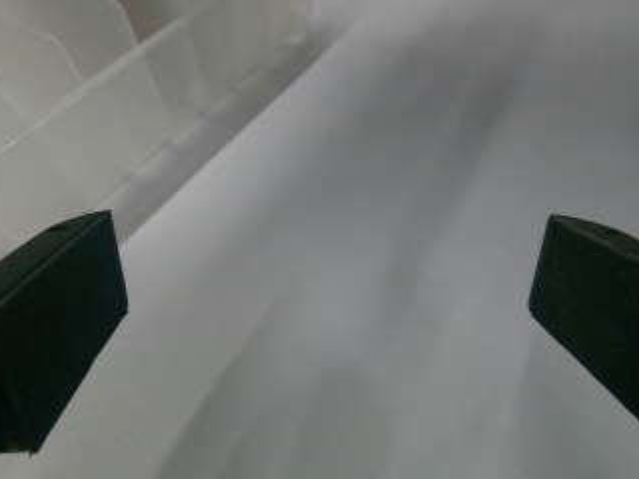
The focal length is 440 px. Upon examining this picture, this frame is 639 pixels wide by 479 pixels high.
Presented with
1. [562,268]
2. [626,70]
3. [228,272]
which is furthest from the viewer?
[626,70]

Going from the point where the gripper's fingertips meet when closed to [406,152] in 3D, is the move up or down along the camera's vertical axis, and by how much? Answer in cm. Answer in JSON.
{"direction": "up", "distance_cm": 4.1}

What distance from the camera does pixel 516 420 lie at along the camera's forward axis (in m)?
0.13

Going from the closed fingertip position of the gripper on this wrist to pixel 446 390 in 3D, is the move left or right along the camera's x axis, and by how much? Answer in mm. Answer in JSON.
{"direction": "right", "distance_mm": 34}

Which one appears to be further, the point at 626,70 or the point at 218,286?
the point at 626,70

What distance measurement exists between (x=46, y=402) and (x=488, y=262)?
0.14 meters

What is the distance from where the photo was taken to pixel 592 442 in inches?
4.90

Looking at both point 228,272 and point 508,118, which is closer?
point 228,272

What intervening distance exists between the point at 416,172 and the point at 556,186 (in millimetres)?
57

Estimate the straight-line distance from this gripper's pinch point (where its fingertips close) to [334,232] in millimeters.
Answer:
58

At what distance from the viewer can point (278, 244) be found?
166 millimetres

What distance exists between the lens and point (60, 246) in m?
0.07

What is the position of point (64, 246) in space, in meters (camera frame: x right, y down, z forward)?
(-0.044, 0.001, 0.073)

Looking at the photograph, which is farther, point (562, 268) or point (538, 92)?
point (538, 92)

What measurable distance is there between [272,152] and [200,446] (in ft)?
0.41

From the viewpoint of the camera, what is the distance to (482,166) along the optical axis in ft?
0.63

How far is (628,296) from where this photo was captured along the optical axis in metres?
0.07

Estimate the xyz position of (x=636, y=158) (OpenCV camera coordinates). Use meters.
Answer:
(0.138, -0.035, 0.196)

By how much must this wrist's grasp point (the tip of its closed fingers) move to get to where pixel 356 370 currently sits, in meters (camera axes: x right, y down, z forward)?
(0.007, 0.039, 0.025)

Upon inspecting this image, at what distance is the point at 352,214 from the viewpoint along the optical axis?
17.5 cm

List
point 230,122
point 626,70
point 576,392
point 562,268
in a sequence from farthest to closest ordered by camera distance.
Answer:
point 626,70
point 230,122
point 576,392
point 562,268

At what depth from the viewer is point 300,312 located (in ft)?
0.49

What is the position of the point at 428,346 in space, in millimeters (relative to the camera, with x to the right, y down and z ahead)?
(35, 34, 141)

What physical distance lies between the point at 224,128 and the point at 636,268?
0.18 metres

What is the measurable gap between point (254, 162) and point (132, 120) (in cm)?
5.3

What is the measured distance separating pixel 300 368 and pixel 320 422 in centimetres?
1.7

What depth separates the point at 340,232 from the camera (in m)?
0.17
